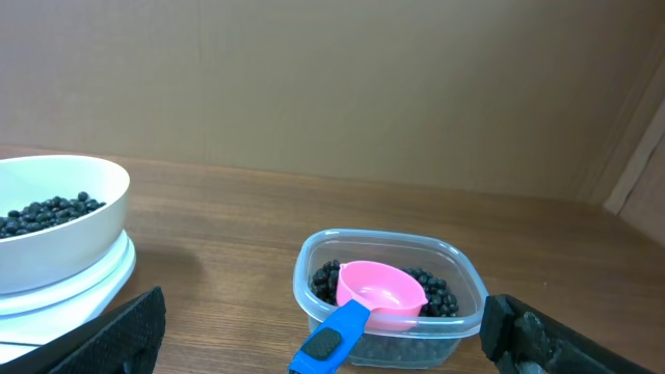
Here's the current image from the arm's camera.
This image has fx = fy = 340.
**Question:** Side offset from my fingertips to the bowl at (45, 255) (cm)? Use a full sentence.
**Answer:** Compared with the fingertips, the bowl at (45, 255) sits off to the side by 21.8 centimeters to the left.

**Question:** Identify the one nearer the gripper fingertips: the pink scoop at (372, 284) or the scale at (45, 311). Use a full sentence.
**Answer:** Between the scale at (45, 311) and the pink scoop at (372, 284), the end-of-arm tool is nearest to the pink scoop.

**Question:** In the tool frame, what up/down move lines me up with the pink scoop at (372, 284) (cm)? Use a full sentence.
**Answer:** The TCP, moving up or down in the tool frame to center on the pink scoop at (372, 284), needs to go 14.0 centimeters down.

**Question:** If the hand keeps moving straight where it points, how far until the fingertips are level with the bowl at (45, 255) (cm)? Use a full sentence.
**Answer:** Looking down the gripper's axis, the fingertips are behind the bowl at (45, 255) by 13.7 centimeters.

